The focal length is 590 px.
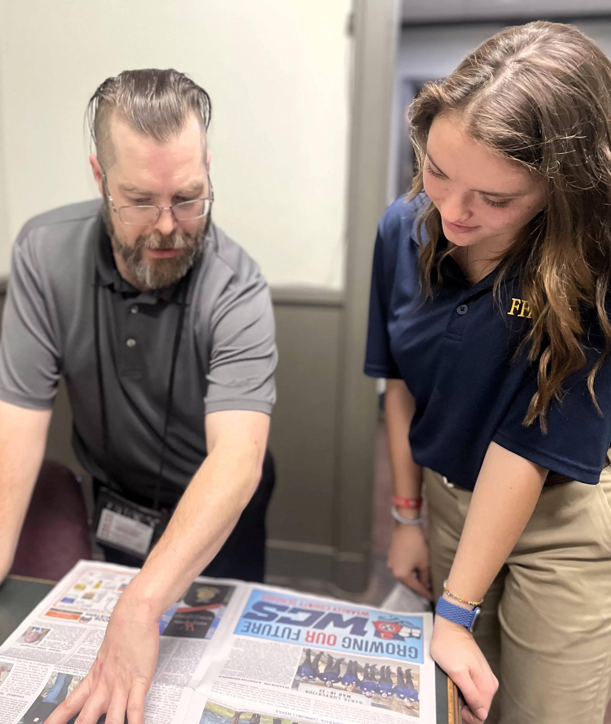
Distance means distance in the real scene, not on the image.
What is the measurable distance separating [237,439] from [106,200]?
39cm

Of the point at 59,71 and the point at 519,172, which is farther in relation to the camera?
the point at 59,71

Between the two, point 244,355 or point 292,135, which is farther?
point 292,135

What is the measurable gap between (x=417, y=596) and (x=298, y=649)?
0.32m

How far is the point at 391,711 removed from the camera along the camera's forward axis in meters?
0.71

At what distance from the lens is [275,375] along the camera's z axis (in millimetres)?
1674

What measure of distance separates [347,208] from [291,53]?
423 mm

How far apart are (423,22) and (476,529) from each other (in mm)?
3559

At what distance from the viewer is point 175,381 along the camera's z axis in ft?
3.24

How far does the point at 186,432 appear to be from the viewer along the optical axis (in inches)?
41.1

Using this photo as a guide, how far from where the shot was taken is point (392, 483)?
3.65 ft

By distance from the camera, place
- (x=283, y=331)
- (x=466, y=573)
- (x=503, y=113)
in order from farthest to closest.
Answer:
(x=283, y=331), (x=466, y=573), (x=503, y=113)

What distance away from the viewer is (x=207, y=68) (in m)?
0.88

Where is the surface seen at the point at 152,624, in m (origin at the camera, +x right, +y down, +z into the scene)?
(-0.19, 0.32, 0.72)

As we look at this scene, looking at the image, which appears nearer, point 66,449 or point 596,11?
point 66,449

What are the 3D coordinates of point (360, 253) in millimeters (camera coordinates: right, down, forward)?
(145, -288, 1562)

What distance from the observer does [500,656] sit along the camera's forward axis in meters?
0.90

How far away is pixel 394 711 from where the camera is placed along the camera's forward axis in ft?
2.32

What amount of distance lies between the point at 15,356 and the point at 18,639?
41 cm

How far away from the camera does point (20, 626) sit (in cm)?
82

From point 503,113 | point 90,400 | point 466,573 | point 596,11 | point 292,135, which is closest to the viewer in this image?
point 503,113

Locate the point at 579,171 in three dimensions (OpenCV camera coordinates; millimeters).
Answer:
(287, -200, 617)

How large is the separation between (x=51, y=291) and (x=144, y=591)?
0.50 metres
